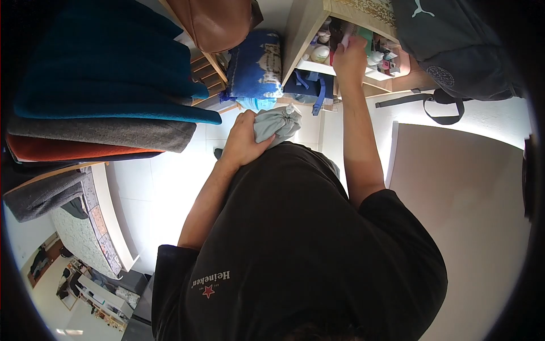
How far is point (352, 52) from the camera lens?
270mm

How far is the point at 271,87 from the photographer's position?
0.675 meters

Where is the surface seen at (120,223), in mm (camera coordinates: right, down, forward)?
(-1674, 497, 1370)

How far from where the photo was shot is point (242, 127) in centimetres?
37.5

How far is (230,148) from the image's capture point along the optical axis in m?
0.390

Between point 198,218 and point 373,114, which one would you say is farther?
point 373,114

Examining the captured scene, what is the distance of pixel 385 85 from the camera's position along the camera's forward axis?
0.451 metres

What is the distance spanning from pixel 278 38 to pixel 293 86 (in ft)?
0.809

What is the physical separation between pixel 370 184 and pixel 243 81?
0.626 metres

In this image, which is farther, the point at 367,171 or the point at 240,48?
the point at 240,48

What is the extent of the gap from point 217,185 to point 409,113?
0.618 m

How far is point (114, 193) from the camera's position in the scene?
1.283 m

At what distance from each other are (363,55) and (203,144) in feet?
4.221

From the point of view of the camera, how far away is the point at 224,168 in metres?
0.384

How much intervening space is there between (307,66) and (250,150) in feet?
0.945

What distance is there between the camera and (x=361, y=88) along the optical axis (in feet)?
1.017

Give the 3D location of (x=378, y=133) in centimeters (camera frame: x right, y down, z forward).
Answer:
(44.7, -18.8, 60.1)

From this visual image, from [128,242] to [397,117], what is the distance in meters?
2.589

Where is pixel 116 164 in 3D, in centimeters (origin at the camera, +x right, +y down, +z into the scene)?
(-155.7, -14.8, 125.3)

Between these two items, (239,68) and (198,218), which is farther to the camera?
(239,68)

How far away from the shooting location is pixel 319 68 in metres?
0.403
